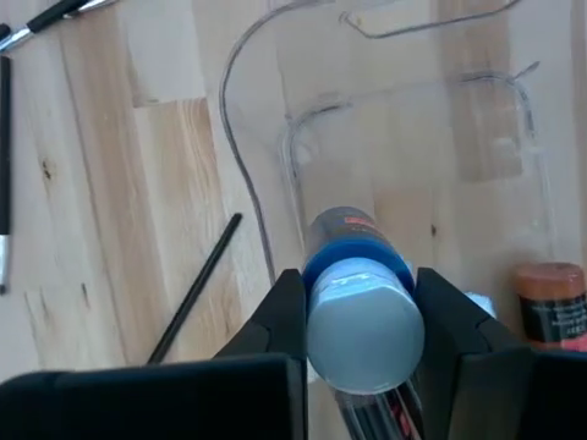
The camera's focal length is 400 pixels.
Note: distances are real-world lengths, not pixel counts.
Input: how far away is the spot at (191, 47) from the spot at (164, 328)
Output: 16.7 centimetres
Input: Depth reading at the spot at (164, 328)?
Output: 24.6 centimetres
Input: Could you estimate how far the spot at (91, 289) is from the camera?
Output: 24.7 centimetres
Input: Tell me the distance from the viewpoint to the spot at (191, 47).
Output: 23.1 centimetres
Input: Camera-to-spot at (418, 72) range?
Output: 22.2 centimetres
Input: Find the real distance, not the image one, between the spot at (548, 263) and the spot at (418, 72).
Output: 13.2 centimetres
